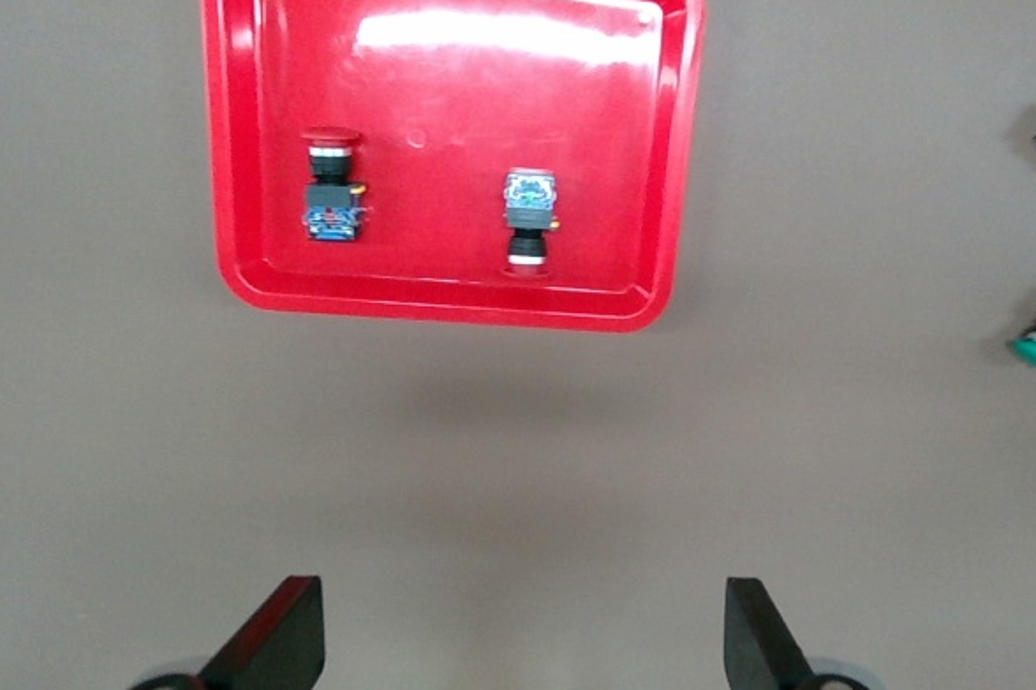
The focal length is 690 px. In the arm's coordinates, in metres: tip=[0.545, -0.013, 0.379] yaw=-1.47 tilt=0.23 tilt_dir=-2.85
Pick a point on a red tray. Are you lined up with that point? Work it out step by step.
Red tray: pixel (480, 55)
Going straight down, the gripper lands at: (532, 271)
Offset right in the picture ~ -0.032 m
Offset up in the picture ~ 0.153 m
Picture right, in the arm's axes = (cos(yaw), sin(yaw)) = (cos(-1.47), sin(-1.47)) = (0.101, -0.995)
Picture up, in the arm's axes = (-sin(yaw), cos(yaw)) = (0.995, 0.101)
Move = offset right * picture right + offset up * picture up = -0.032 * (0.101, -0.995) + 0.153 * (0.995, 0.101) = (0.149, 0.047) m
New position = tip + move = (0.545, -0.013) + (0.149, 0.047) = (0.694, 0.034) m
Length of the move = sqrt(0.149**2 + 0.047**2) = 0.156 m
Lined up (within 0.02 m)? 0.156 >= 0.02, so no
